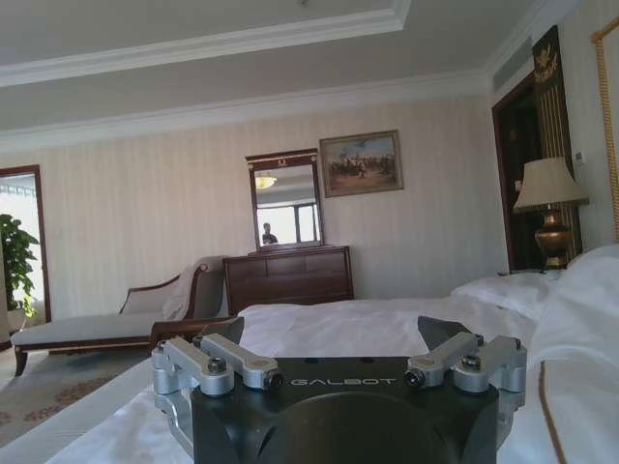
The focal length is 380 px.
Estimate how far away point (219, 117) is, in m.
3.966
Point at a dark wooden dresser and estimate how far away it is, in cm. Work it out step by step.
Position in the image: (302, 275)
Edge pixels: (226, 286), (350, 270)
Span in pixels = √((350 - 226)² + (286 - 270)²) = 125 px
True span ≈ 112.7 cm
Distance = focal length × true span / span in pixels = 380 × 112.7 / 125 = 342.6 cm
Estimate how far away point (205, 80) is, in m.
3.384
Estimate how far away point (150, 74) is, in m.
3.183
